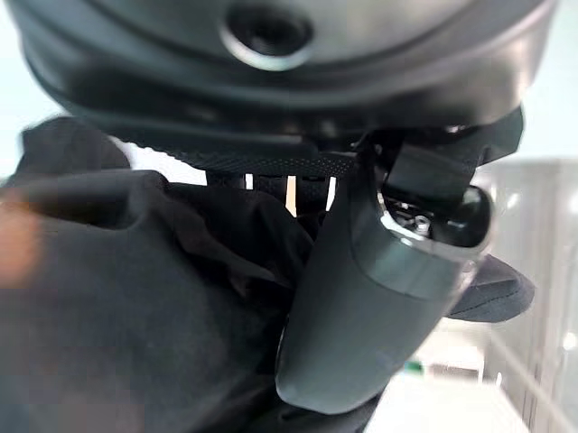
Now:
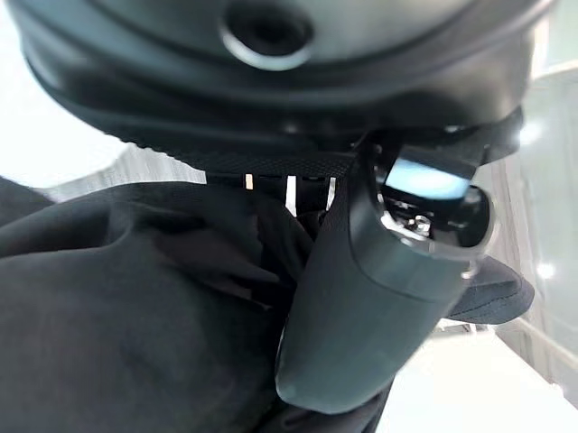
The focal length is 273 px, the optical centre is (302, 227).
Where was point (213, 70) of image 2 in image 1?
on the gripper
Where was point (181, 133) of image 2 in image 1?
on the gripper
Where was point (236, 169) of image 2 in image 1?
on the gripper
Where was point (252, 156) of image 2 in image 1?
on the gripper
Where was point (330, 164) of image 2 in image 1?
on the gripper
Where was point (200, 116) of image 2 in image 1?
on the gripper
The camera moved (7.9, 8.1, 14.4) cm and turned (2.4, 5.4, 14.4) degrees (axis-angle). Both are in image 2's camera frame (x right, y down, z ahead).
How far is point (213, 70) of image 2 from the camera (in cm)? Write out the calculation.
Same point in image 1: it moves with the camera, so can't triangulate
Depth ≈ 4.7 cm
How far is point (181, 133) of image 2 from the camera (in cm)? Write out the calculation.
Same point in image 1: it moves with the camera, so can't triangulate
Depth ≈ 6.0 cm
